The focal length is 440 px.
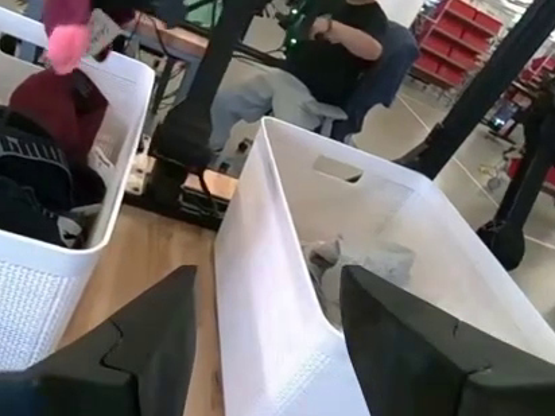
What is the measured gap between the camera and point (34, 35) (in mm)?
498

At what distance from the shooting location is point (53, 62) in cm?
33.6

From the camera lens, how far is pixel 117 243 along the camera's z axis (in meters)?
0.589

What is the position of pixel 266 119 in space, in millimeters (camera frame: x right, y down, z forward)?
(-17, -119, 587)

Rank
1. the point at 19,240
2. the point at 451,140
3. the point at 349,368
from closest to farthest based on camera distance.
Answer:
the point at 19,240 → the point at 349,368 → the point at 451,140

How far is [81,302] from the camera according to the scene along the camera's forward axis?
48.7 cm

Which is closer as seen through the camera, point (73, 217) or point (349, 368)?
point (349, 368)

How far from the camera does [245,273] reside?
0.501 meters

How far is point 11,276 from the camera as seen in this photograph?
10.45 inches

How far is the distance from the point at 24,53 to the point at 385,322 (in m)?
0.576

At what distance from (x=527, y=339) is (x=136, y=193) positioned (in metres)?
0.542

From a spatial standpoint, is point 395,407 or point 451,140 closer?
point 395,407

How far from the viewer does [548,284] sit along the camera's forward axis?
3.747 metres

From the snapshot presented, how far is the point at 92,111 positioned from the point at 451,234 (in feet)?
1.612

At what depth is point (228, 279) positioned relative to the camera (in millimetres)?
561

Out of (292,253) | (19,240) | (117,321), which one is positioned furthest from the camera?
(292,253)

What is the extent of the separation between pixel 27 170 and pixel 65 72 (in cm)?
9.9

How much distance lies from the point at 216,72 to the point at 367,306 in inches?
22.67

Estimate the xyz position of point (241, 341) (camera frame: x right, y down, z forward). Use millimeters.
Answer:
(-40, 145, 471)

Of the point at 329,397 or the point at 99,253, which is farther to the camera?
the point at 329,397

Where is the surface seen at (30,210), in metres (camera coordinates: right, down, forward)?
(-0.217, 0.002, 0.362)

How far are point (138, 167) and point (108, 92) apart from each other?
179mm

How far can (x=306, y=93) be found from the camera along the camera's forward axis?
2.156m
